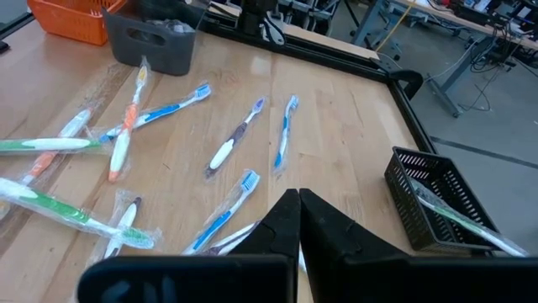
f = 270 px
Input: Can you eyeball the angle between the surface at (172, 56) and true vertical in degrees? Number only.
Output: 4
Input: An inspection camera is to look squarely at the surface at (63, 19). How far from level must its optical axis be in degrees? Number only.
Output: 7
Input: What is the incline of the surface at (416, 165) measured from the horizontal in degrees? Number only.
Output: 77
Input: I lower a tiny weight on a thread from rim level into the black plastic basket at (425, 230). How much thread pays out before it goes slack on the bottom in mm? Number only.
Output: 41
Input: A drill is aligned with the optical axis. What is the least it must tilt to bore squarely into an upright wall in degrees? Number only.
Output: 44
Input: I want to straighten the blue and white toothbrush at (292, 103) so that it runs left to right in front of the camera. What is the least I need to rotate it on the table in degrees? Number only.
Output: 77
